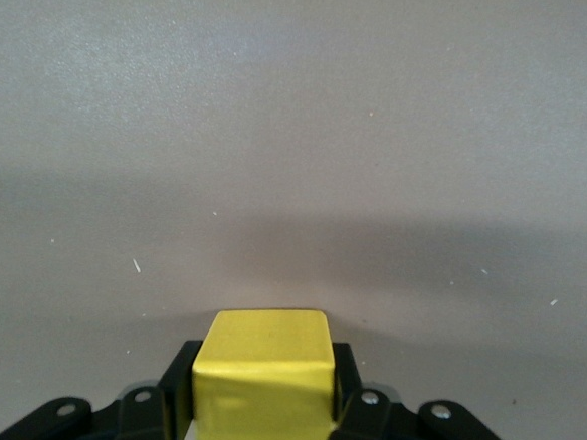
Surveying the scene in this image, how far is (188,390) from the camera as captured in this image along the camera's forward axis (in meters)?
0.134

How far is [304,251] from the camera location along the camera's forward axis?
6.86 inches

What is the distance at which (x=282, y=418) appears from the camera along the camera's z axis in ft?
0.433

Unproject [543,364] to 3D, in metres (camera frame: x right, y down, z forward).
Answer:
(0.119, 0.069, 0.183)

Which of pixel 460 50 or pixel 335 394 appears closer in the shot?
pixel 335 394

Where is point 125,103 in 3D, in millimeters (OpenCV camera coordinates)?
(-71, -49, 164)

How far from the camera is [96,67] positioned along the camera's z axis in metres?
0.161

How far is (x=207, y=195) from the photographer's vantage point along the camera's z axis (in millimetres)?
170

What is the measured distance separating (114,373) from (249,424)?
0.293 feet

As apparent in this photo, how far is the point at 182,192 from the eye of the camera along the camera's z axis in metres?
0.170

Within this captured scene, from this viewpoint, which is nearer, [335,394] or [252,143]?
[335,394]

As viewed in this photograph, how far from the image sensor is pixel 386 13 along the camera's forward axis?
157 millimetres

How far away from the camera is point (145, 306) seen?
17.9cm

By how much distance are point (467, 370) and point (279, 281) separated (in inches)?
3.93

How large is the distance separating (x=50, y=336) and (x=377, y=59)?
0.193 meters

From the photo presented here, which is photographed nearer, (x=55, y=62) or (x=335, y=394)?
(x=335, y=394)

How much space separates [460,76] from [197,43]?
0.110m
